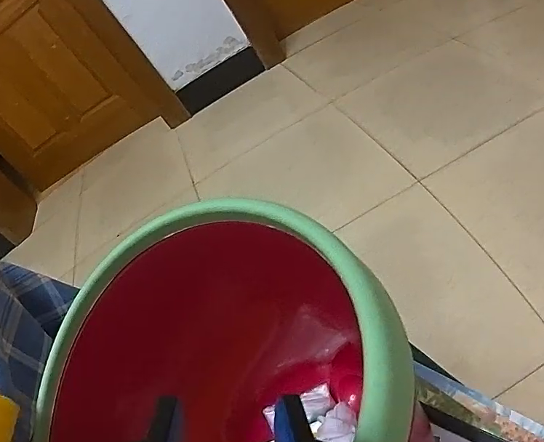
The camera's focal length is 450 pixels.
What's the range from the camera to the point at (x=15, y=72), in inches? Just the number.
65
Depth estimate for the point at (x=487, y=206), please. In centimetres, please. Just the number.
85
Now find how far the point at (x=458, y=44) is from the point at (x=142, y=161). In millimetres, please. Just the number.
1236
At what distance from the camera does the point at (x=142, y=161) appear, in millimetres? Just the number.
1701
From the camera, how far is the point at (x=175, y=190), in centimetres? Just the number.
143
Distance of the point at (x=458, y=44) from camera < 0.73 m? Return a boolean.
false
